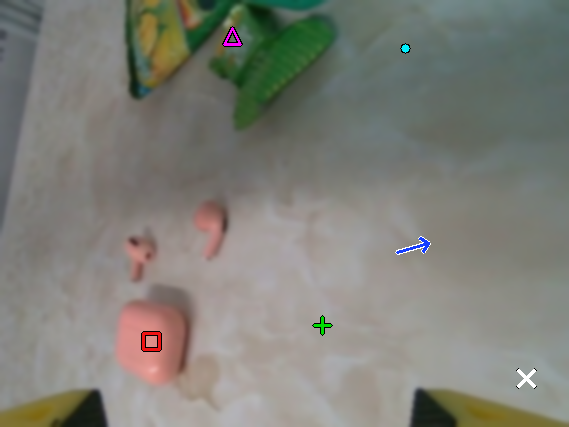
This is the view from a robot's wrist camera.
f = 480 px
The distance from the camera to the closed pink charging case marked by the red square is 25.7 centimetres.
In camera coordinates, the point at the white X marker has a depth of 14.1 centimetres.
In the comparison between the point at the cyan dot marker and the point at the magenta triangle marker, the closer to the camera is the point at the cyan dot marker.
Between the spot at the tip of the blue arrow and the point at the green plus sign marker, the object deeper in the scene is the point at the green plus sign marker.
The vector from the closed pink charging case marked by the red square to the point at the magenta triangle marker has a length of 17.4 centimetres.
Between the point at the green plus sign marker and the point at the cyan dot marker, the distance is 11.9 centimetres.
